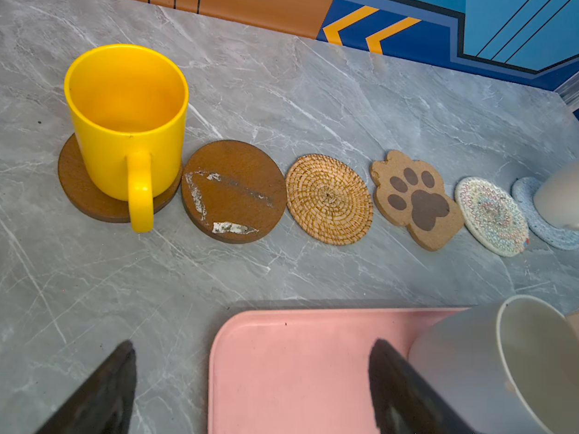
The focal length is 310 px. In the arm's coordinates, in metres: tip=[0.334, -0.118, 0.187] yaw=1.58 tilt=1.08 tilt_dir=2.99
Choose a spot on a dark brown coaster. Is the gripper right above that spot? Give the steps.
Dark brown coaster: at (233, 180)
Going straight down, the gripper lands at: (187, 389)
Offset right in the image ≈ 0.027 m
Offset up in the image ≈ 0.169 m
Image right, in the arm's axes = (cos(yaw), sin(yaw)) = (cos(1.58), sin(1.58)) = (-0.009, 1.000)
Image up, in the arm's axes = (-sin(yaw), cos(yaw)) = (-1.000, -0.009)
Move = offset right × image right + offset up × image up = 0.027 × (-0.009, 1.000) + 0.169 × (-1.000, -0.009) = (-0.169, 0.025) m
Target = tip + move = (0.334, -0.118) + (-0.169, 0.025) = (0.165, -0.093) m
Length of the move = √((-0.169)² + 0.025²) = 0.171 m
Lined up (within 0.02 m)? 0.171 ≥ 0.02, so no
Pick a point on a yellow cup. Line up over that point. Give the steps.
Yellow cup: at (124, 84)
Going straight down, the gripper lands at: (187, 389)
Offset right in the image ≈ -0.080 m
Offset up in the image ≈ 0.195 m
Image right, in the arm's axes = (cos(yaw), sin(yaw)) = (cos(1.58), sin(1.58)) = (-0.009, 1.000)
Image up, in the arm's axes = (-sin(yaw), cos(yaw)) = (-1.000, -0.009)
Move = offset right × image right + offset up × image up = -0.080 × (-0.009, 1.000) + 0.195 × (-1.000, -0.009) = (-0.194, -0.082) m
Target = tip + move = (0.334, -0.118) + (-0.194, -0.082) = (0.140, -0.200) m
Length of the move = √((-0.194)² + (-0.082)²) = 0.211 m
Lined up before moving (within 0.02 m)? 0.211 ≥ 0.02, so no
